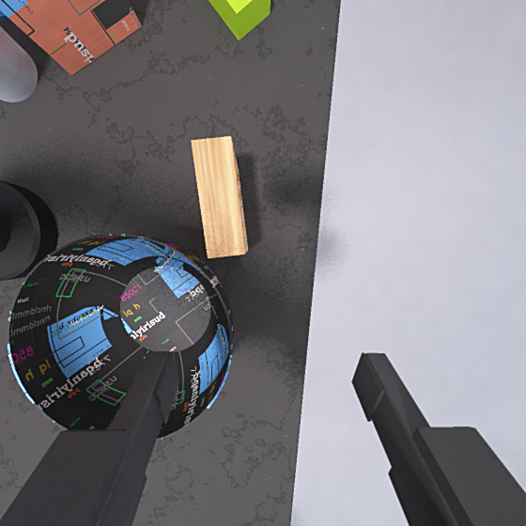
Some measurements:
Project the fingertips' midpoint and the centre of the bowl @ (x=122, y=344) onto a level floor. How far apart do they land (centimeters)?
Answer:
9.5
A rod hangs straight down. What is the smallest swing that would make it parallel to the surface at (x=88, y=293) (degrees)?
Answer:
27
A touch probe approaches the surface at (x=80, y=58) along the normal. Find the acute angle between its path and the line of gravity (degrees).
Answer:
90
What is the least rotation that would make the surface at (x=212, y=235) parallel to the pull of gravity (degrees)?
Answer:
90
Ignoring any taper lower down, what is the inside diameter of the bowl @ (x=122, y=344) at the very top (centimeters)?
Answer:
14.3
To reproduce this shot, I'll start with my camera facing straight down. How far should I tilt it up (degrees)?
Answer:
6
